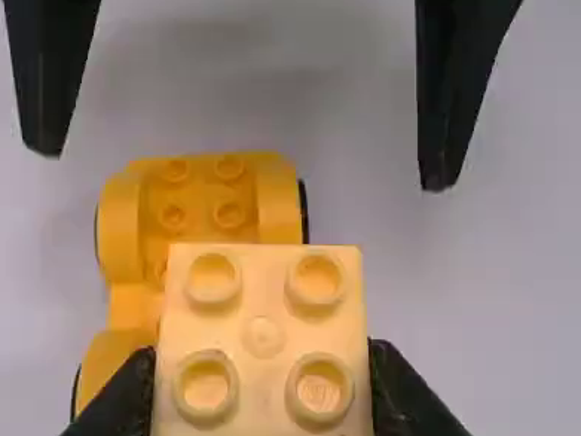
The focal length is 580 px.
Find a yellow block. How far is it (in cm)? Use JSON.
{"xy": [263, 427], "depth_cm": 7.9}
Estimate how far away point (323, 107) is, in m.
0.213
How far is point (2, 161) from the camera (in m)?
0.205
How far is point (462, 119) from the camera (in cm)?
13.1
